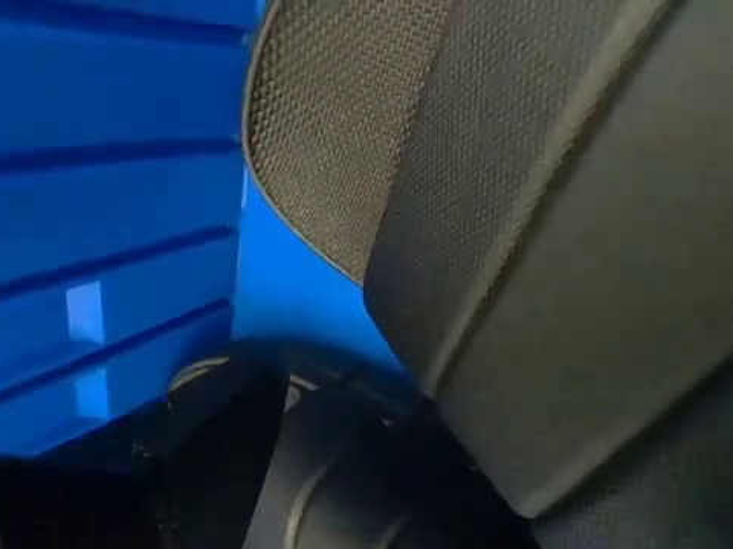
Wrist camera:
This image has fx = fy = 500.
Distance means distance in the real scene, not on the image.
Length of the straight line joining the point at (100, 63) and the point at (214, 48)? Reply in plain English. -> The distance is about 0.034 meters.
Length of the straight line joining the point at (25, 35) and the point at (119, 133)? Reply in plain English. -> The distance is about 0.029 meters.
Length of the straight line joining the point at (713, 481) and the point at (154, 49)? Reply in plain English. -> The distance is about 0.146 meters.
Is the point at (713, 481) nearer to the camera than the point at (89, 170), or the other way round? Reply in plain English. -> The point at (713, 481) is the nearer one.
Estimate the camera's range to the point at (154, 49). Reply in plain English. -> Depth: 0.128 meters.
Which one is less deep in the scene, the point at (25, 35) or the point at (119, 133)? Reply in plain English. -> The point at (25, 35) is nearer the lens.
